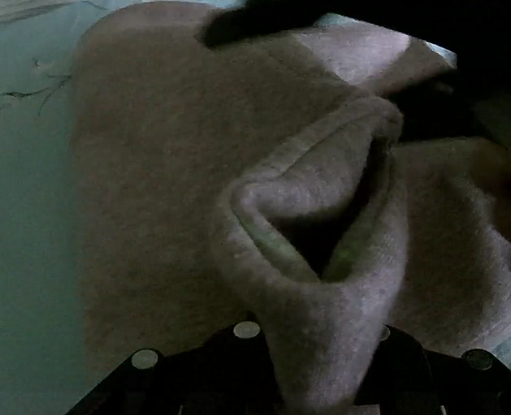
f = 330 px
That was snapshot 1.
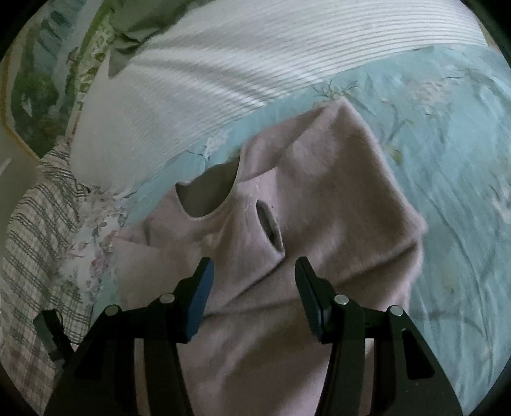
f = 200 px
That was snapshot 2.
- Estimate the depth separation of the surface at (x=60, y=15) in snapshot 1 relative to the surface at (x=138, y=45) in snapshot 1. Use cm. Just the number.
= 10.2
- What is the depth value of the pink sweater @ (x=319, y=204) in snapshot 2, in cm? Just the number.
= 18.9
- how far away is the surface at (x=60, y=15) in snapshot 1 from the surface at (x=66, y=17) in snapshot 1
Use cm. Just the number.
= 1.5
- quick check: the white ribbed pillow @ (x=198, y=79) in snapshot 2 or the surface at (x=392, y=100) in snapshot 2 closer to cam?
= surface at (x=392, y=100) in snapshot 2
